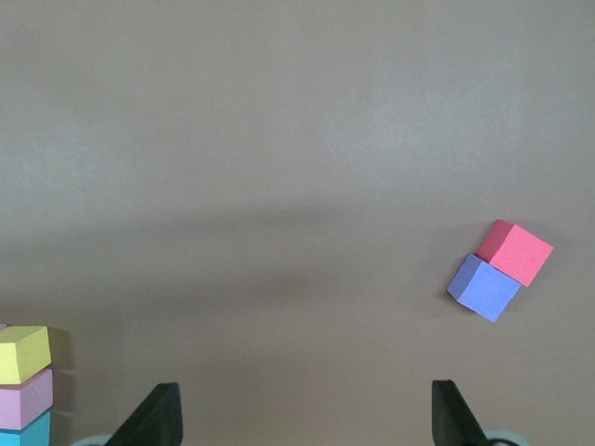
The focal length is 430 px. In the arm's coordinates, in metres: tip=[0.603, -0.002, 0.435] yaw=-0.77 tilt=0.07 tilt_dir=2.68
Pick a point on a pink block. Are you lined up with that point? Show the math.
Pink block: pixel (510, 248)
Where the gripper would land: (344, 233)
Error right in the image ≈ 0.210 m
Error up in the image ≈ -0.012 m
Image right, in the arm's axes = (cos(yaw), sin(yaw)) = (cos(-0.77), sin(-0.77)) = (0.718, -0.696)
Image up, in the arm's axes = (-sin(yaw), cos(yaw)) = (0.696, 0.718)
Move = error right × image right + error up × image up = 0.210 × (0.718, -0.696) + (-0.012) × (0.696, 0.718) = (0.142, -0.155) m
New position = tip + move = (0.603, -0.002) + (0.142, -0.155) = (0.745, -0.157) m
Distance to move = √(0.142² + (-0.155)²) = 0.210 m
Lined up (within 0.02 m)? 0.210 ≥ 0.02, so no
